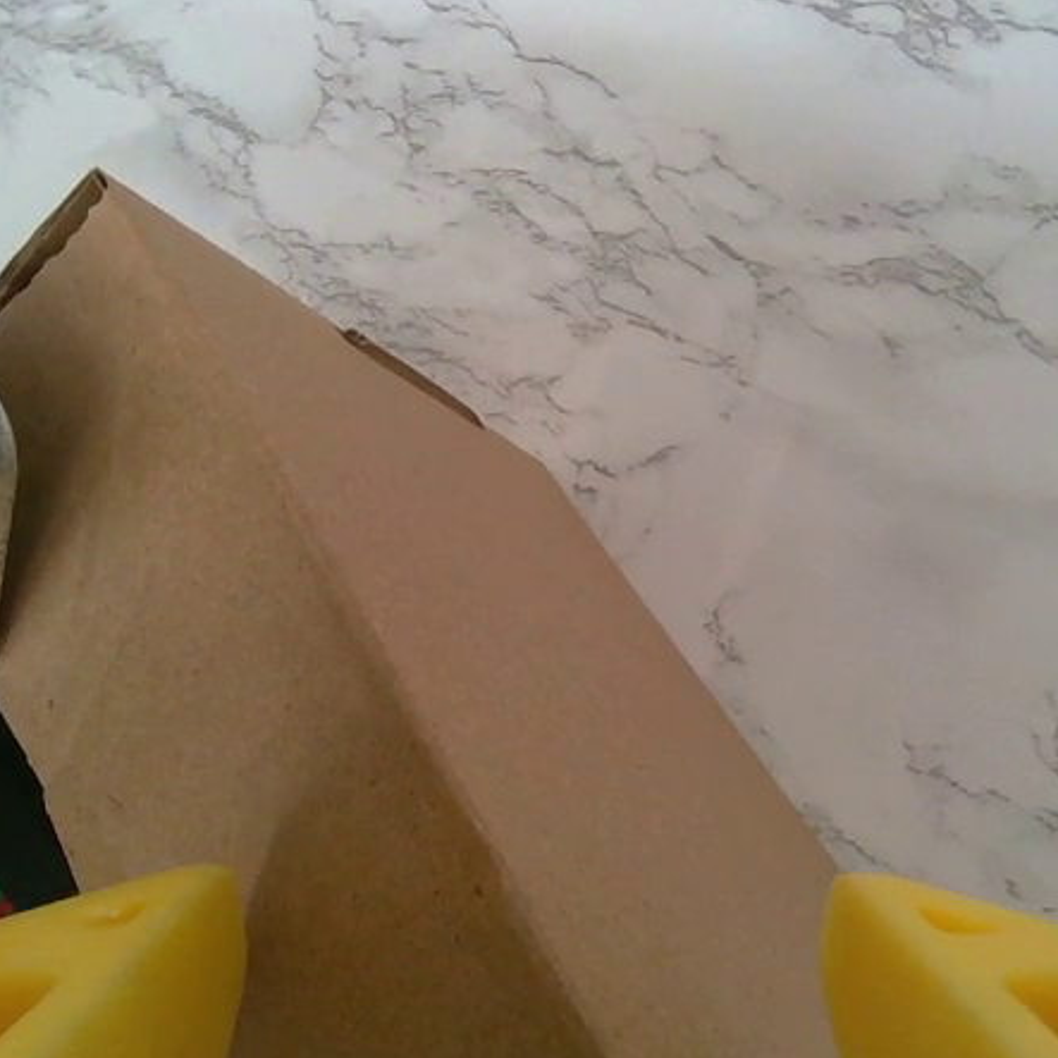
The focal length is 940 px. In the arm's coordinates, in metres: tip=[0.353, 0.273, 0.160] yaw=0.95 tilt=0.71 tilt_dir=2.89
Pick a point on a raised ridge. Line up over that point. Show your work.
Raised ridge: at (388, 693)
Spot straight below the gripper: (533, 917)
Gap right in the image ≈ -0.012 m
Gap up in the image ≈ 0.022 m
Image right, in the arm's axes = (cos(yaw), sin(yaw)) = (cos(0.95), sin(0.95)) = (0.582, 0.813)
Image up, in the arm's axes = (-sin(yaw), cos(yaw)) = (-0.813, 0.582)
Move = gap right * image right + gap up * image up = -0.012 * (0.582, 0.813) + 0.022 * (-0.813, 0.582) = (-0.025, 0.003) m
New position = tip + move = (0.353, 0.273) + (-0.025, 0.003) = (0.328, 0.276) m
Length of the move = sqrt((-0.025)^2 + 0.003^2) = 0.025 m
Already lined up (within 0.02 m)? 0.025 >= 0.02, so no
